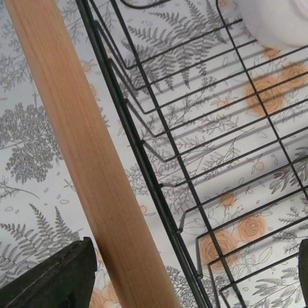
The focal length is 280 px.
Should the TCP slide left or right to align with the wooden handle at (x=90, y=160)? left
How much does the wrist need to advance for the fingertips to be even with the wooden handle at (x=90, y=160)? about 0.016 metres
